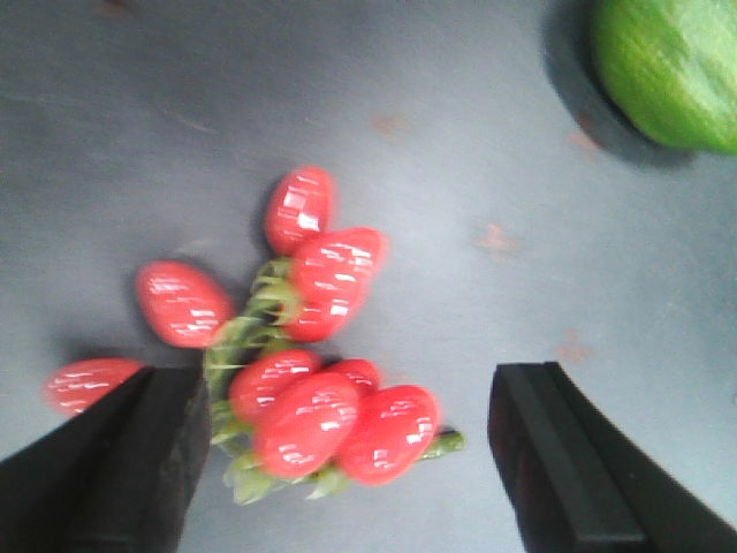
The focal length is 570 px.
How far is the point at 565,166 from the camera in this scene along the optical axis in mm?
218

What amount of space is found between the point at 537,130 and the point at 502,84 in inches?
0.86

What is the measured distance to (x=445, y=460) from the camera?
20.4 centimetres

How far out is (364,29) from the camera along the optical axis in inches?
7.95

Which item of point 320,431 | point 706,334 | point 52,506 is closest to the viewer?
point 52,506

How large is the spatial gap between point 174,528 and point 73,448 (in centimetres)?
2.1

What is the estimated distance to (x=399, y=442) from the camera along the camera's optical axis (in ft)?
0.520

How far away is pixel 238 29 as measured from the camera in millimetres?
192

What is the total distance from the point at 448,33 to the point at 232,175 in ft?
0.312

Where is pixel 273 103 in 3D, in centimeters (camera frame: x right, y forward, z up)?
(-2.8, 19.4, 5.0)

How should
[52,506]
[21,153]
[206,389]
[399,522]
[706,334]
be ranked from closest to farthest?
[52,506], [206,389], [21,153], [399,522], [706,334]

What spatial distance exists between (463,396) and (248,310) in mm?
86

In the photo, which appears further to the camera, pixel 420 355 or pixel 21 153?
pixel 420 355

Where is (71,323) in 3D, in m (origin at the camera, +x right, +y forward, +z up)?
(-0.088, 0.178, -0.023)

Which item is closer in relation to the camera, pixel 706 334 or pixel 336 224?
pixel 336 224

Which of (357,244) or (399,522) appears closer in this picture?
(357,244)

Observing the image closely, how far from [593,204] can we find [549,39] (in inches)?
2.58

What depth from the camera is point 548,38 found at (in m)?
0.218

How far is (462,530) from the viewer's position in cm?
20.5

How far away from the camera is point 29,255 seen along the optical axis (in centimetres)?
17.5

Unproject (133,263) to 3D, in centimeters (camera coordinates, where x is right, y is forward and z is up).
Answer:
(-7.1, 18.3, -0.4)

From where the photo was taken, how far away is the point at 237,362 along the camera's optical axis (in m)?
0.175

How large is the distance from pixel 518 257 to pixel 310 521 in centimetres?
11.9
